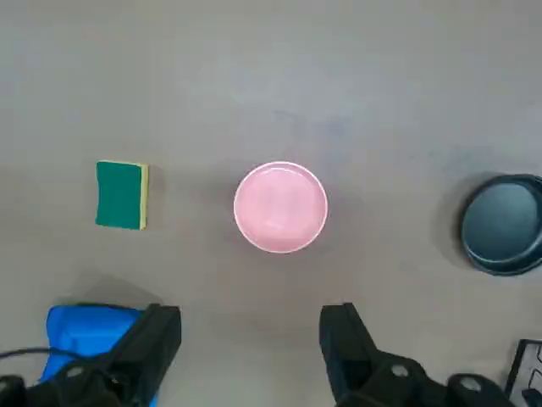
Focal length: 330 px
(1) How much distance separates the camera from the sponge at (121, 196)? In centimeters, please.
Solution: 50.0 cm.
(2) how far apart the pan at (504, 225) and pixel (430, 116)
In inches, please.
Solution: 8.6 in.
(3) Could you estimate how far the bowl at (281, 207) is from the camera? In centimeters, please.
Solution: 51.1 cm.
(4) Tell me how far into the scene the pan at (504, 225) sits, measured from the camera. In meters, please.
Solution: 0.529 m.
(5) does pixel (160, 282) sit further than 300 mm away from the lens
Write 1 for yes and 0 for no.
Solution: 1
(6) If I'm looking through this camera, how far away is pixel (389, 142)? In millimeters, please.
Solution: 505 mm.
